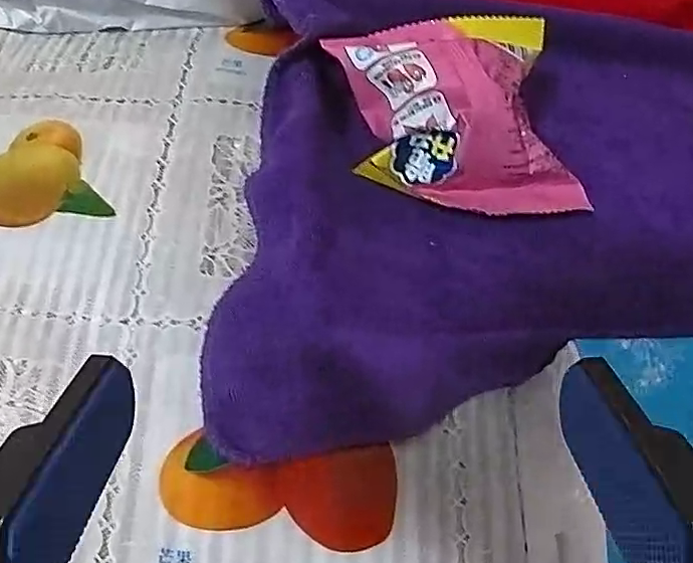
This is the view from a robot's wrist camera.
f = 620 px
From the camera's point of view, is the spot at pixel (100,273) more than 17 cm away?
yes

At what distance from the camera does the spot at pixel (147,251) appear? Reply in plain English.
Estimated at 25.2 cm.

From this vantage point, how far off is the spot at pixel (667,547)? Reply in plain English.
Close to 7.2 cm.

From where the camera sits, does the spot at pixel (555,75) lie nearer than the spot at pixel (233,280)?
no

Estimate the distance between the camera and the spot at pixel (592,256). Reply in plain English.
Around 26.8 cm.

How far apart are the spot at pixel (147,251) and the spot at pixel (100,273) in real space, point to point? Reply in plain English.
They're about 2.2 cm apart.

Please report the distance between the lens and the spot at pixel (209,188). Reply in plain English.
It's about 27.2 cm away.

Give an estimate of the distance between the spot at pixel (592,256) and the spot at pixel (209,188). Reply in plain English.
Close to 17.7 cm.

